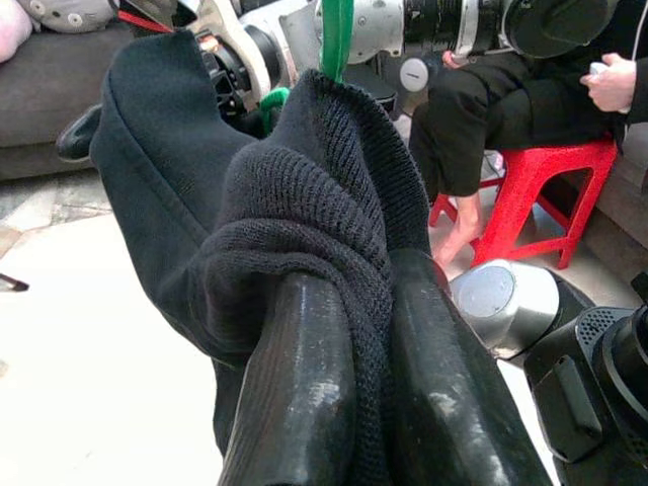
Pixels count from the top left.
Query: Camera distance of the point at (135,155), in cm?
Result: 21.6 centimetres
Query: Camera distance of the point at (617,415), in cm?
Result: 23.1 centimetres
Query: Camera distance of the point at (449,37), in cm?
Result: 29.1 centimetres
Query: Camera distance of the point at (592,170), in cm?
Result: 104.0 centimetres
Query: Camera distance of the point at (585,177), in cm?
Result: 108.6 centimetres
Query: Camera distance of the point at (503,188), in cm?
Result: 103.9 centimetres
